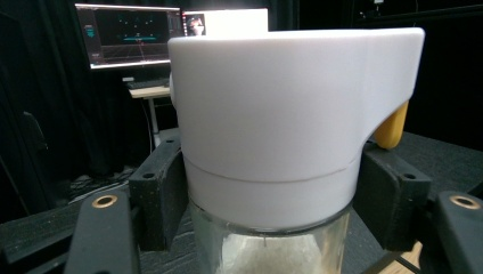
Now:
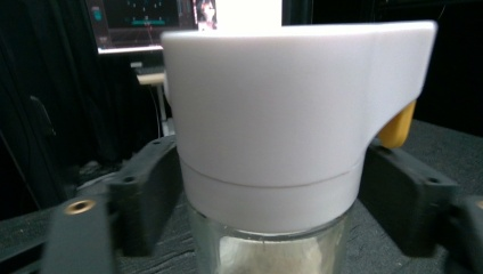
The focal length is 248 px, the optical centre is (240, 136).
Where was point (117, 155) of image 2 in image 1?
[109, 169]
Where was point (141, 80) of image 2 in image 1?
[134, 94]
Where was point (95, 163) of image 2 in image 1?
[86, 177]
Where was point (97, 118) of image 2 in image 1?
[89, 132]
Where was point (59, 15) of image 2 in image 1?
[52, 32]
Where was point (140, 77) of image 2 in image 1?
[132, 90]
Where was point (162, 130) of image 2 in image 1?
[154, 142]
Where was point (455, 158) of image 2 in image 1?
[406, 155]
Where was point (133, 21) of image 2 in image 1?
[125, 37]
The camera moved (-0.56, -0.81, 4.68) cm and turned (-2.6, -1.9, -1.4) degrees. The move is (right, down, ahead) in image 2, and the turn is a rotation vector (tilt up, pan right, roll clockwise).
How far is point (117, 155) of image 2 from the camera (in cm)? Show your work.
Same point in image 1: (109, 169)
Lens distortion: small
Without the rotation = (109, 169) rotated by (2.6, 1.9, 1.4) degrees = (119, 154)
Shift in x = 119 - 117 = 2 px, too small to triangulate
Depth by eye ≈ 189.6 cm
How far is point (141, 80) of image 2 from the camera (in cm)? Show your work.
Same point in image 1: (134, 94)
Lens distortion: small
Without the rotation = (134, 94) rotated by (2.6, 1.9, 1.4) degrees = (144, 80)
Shift in x = 144 - 141 = 3 px, too small to triangulate
Depth by eye ≈ 124.5 cm
